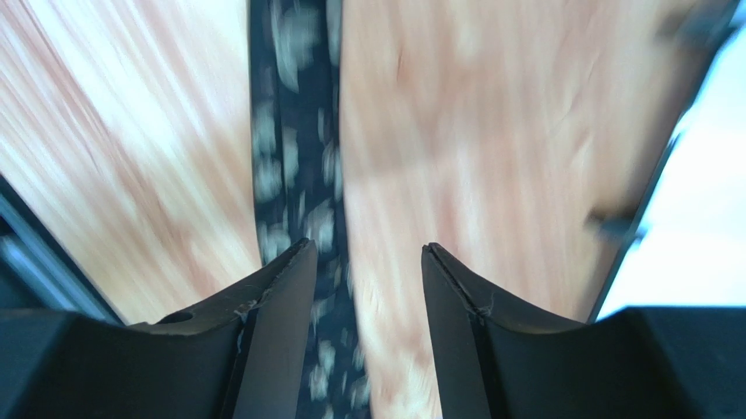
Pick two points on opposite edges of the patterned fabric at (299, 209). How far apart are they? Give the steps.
Actual size ≈ 6.0 cm
Edges: (256, 213), (343, 206)
Apparent size = √((343 − 256)² + (213 − 206)²) = 87 px
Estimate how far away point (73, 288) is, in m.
0.261
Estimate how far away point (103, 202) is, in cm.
23.7
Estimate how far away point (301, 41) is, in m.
0.214
